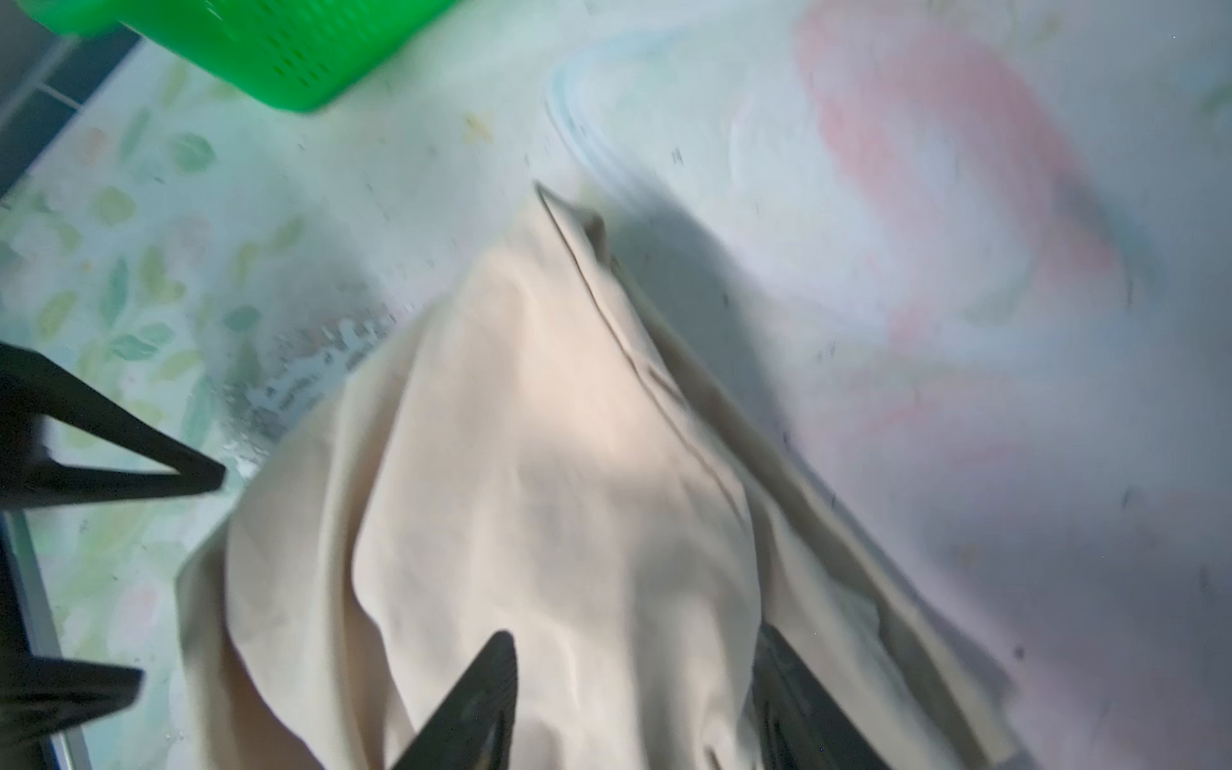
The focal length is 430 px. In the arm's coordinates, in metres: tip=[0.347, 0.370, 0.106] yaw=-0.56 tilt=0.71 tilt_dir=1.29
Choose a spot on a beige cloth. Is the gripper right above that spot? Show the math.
Beige cloth: at (532, 479)
Going straight down, the gripper lands at: (655, 593)
Gap right in the image: about -0.044 m
Gap up in the image: about 0.035 m
Image right, in the arm's axes = (cos(yaw), sin(yaw)) = (cos(-0.56), sin(-0.56)) = (0.847, -0.531)
Image up, in the arm's axes = (-sin(yaw), cos(yaw)) = (0.531, 0.847)
Move = gap right * image right + gap up * image up = -0.044 * (0.847, -0.531) + 0.035 * (0.531, 0.847) = (-0.019, 0.053) m
Target = tip + move = (0.347, 0.370) + (-0.019, 0.053) = (0.328, 0.423) m
Distance to move = sqrt((-0.019)^2 + 0.053^2) = 0.056 m
Lined up (within 0.02 m)? 0.056 >= 0.02, so no
